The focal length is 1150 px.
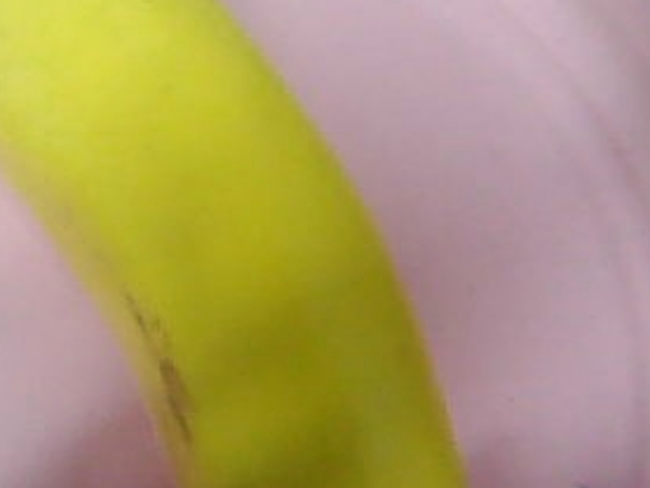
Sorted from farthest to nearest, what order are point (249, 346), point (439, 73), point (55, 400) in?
point (439, 73) → point (55, 400) → point (249, 346)

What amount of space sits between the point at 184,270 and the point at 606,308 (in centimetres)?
6.8

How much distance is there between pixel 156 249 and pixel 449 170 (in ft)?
0.184

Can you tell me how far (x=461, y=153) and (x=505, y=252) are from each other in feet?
0.059

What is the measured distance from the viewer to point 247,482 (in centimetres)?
14.6

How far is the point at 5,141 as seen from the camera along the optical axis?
162 millimetres

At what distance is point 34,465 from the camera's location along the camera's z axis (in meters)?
0.166

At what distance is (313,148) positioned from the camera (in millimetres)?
165

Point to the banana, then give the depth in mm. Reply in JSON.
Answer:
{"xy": [151, 217], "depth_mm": 153}

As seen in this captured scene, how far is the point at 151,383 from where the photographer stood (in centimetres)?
16.3

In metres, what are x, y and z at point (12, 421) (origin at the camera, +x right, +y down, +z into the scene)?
(-0.046, 0.026, 0.168)

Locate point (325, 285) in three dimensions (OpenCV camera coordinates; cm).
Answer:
(0.0, 0.5, 15.4)

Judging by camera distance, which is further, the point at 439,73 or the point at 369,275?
the point at 439,73

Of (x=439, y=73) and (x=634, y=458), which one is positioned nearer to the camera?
(x=634, y=458)

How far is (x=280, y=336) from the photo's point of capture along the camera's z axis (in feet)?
0.491

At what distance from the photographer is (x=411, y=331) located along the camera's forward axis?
0.163 meters

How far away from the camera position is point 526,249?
7.21 inches
